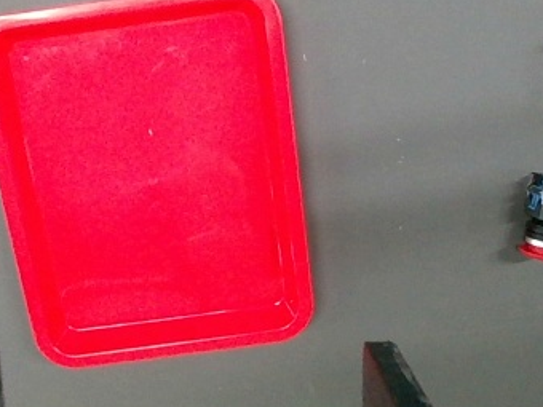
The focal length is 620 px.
<question>Is the red tray at pixel (149, 174) at a shallower depth than the point at (321, 382)?
(1) Yes
(2) No</question>
<answer>1</answer>
<question>Check whether the distance from the camera to the point at (337, 291) is below 10 inches.
(1) No
(2) Yes</question>
<answer>1</answer>
<question>Looking at this photo, what's the depth of the point at (197, 15)?
(1) 20 inches
(2) 40 inches</question>
<answer>1</answer>
<question>Depth reading at the point at (467, 300)?
(1) 25 inches
(2) 116 inches
(3) 250 inches
(4) 54 inches</question>
<answer>1</answer>
<question>If I'm looking through this camera, how far away is the point at (505, 229)?
(1) 24 inches
(2) 47 inches</question>
<answer>1</answer>
<question>How far are the point at (505, 229) and the red tray at pixel (149, 174) from each other?
(1) 20 inches
(2) 14 inches</question>
<answer>2</answer>
<question>Please compute the straight-line distance between the point at (171, 262) and the point at (337, 291).
(1) 2 inches
(2) 6 inches
(3) 11 inches
(4) 4 inches</question>
<answer>2</answer>
